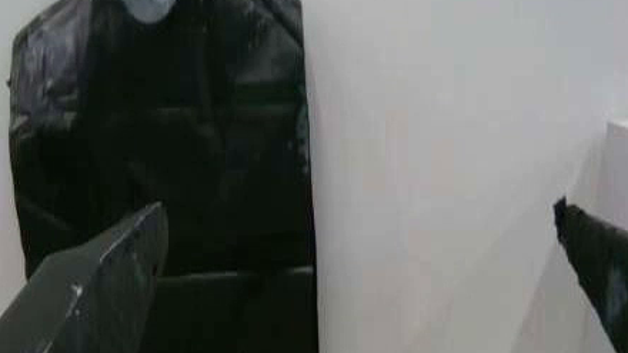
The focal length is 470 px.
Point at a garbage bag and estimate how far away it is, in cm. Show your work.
Pixel: (156, 82)
Endpoints: (11, 139), (307, 123)
Apparent span = √((307 - 11)² + (139 - 123)²) = 296 px
Physical span ≈ 30.4 cm
Depth = focal length · physical span / apparent span = 470 · 30.4 / 296 = 48.3 cm
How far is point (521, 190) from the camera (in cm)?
55.2
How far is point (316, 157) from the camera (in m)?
0.537
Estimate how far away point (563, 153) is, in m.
0.544
